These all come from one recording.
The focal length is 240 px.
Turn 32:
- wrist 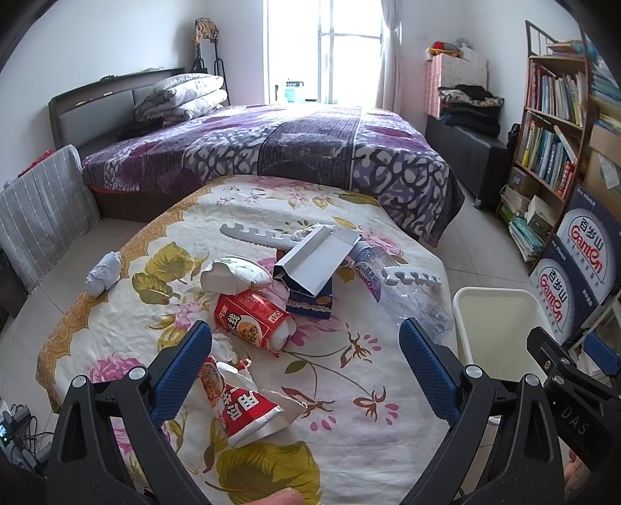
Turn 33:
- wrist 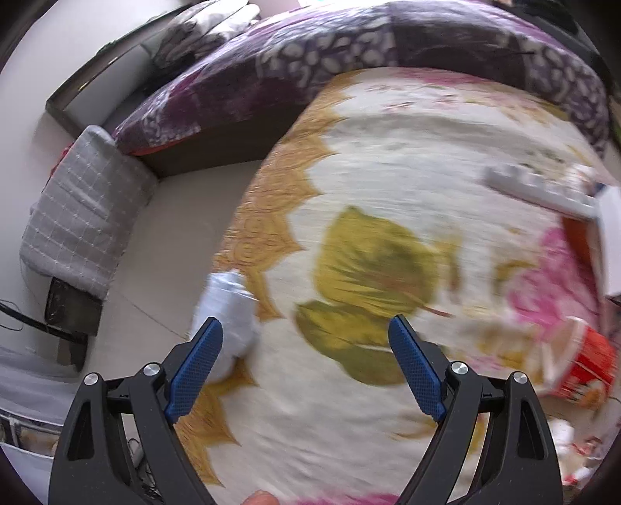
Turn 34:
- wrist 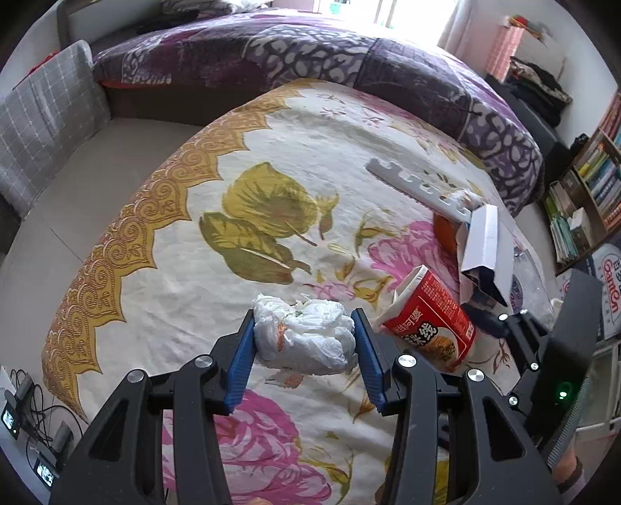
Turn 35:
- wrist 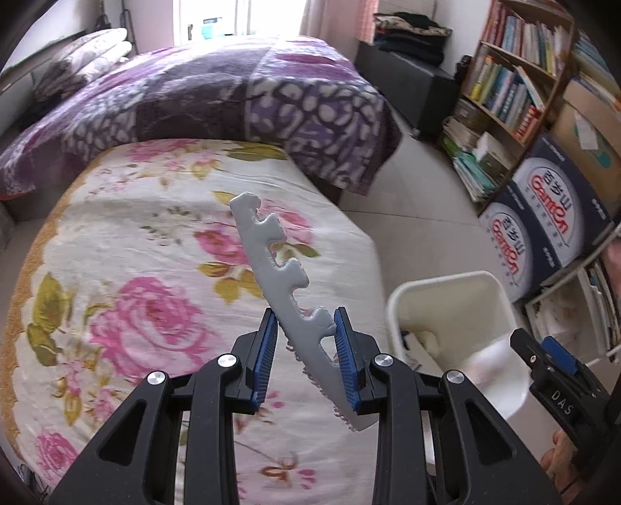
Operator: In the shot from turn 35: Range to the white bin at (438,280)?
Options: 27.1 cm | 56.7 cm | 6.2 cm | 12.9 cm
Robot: 27.1 cm
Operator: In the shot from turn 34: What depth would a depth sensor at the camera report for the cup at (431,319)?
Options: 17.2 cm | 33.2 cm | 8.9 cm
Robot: 17.2 cm
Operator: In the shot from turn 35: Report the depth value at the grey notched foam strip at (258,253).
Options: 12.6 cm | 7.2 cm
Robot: 12.6 cm
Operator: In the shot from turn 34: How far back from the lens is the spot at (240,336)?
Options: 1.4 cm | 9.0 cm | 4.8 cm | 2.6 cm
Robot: 9.0 cm
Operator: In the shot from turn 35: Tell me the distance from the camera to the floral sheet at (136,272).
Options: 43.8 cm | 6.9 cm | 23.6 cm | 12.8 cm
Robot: 23.6 cm
